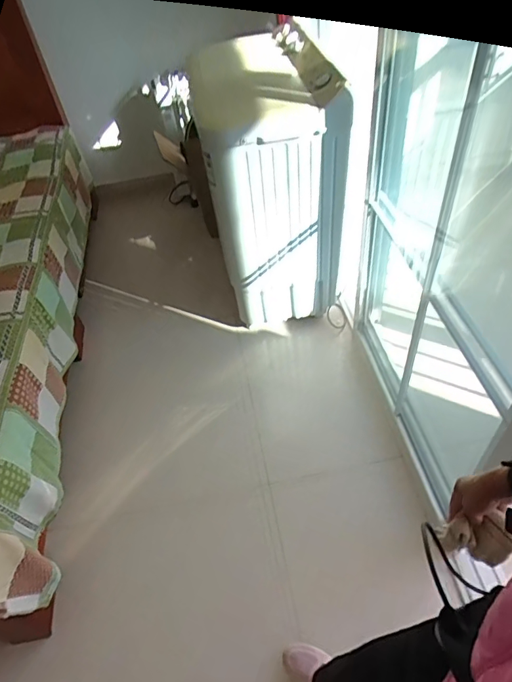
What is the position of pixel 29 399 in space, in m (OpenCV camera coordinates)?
(-0.622, 0.159, 1.259)

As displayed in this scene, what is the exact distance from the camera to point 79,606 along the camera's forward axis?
4.675 ft

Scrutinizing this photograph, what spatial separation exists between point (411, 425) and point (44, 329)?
1227mm

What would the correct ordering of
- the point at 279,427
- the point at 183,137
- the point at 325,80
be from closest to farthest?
the point at 325,80 → the point at 279,427 → the point at 183,137

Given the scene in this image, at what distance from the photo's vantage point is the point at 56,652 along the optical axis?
137.6 cm

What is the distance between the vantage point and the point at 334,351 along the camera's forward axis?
1.869 metres

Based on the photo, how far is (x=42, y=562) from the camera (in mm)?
1115

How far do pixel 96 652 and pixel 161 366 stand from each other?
3.118ft

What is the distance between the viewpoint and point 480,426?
149.8 cm

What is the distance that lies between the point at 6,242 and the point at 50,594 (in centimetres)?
116.3

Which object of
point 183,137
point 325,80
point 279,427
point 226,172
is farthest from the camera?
point 183,137

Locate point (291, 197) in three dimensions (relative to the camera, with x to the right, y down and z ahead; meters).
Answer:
(0.112, -0.450, 1.441)

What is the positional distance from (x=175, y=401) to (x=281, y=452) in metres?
0.462

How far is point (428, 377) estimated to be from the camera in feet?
5.398

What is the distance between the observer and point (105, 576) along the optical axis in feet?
4.792

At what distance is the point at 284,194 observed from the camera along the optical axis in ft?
4.698

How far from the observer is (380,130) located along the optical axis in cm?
120.5

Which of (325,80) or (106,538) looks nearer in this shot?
(325,80)

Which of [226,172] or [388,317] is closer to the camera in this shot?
[226,172]

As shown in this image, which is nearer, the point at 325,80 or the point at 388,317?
the point at 325,80

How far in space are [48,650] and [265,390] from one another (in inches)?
44.41

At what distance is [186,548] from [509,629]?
4.504ft

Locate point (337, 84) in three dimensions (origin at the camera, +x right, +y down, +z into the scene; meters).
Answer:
(0.225, -0.714, 1.275)
